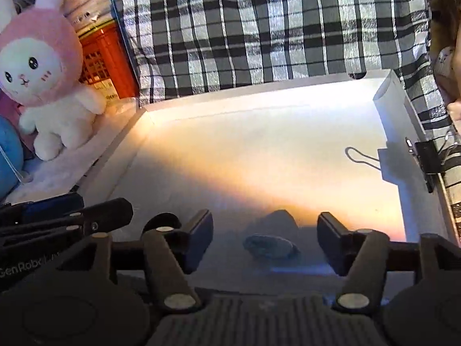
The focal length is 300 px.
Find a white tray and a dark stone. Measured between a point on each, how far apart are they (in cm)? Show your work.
White tray: pixel (271, 129), depth ~ 29.9 cm
Dark stone: pixel (270, 246), depth ~ 18.9 cm
Gap in the image plane ~ 8.2 cm
Depth gap = 29.9 - 18.9 = 11.0 cm
Total distance = sqrt(gap in the image plane**2 + depth gap**2) = sqrt(8.2**2 + 11.0**2) = 13.7 cm
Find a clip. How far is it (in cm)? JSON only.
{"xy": [427, 157], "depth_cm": 18.5}
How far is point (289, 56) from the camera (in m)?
0.33
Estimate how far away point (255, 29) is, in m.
0.34
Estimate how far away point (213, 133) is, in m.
0.32
